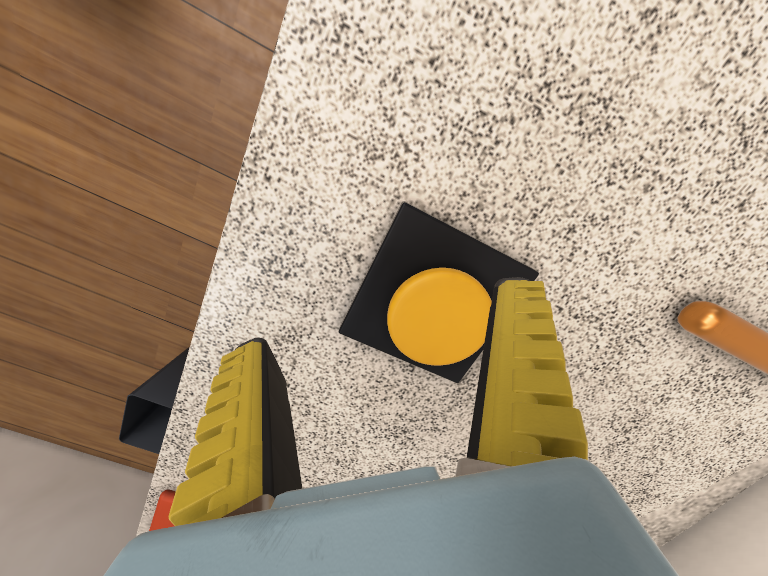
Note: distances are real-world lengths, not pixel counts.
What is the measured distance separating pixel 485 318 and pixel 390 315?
0.201ft

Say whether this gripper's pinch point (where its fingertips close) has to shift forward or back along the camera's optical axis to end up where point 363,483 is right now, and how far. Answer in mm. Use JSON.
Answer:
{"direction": "back", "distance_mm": 86}

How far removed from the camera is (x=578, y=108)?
174 millimetres

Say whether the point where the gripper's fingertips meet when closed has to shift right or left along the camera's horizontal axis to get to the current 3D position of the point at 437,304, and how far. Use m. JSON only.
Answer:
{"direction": "right", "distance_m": 0.035}

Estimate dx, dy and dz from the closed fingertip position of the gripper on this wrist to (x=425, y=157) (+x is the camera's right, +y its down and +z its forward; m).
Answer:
(0.027, -0.106, 0.046)

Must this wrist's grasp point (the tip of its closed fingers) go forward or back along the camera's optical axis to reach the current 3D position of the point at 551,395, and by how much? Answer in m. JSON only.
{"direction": "back", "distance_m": 0.073}

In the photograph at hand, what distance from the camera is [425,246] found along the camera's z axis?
197 mm

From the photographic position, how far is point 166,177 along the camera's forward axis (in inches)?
40.80

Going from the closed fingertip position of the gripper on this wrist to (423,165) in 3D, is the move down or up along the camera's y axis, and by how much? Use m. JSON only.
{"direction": "up", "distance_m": 0.102}

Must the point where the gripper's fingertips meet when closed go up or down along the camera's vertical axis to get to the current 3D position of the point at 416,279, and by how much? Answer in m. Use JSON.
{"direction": "up", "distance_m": 0.028}

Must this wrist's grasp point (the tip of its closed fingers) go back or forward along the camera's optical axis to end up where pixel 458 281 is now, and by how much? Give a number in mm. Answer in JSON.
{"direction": "forward", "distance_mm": 37}

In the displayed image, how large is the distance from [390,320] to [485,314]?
61mm

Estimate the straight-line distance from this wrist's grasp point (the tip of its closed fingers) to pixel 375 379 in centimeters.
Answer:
12.7

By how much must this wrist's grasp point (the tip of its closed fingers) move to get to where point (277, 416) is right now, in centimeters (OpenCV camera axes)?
(-3.5, 2.1, -4.2)

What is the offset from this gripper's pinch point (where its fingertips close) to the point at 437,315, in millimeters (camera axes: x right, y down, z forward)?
(35, -5, 46)

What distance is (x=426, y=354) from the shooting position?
196mm

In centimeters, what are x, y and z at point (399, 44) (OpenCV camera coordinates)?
(0.9, -13.8, 16.3)

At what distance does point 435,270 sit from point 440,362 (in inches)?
2.58

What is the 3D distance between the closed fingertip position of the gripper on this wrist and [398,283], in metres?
0.074

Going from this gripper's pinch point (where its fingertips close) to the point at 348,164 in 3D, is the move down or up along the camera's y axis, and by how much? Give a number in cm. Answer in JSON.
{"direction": "up", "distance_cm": 10.3}
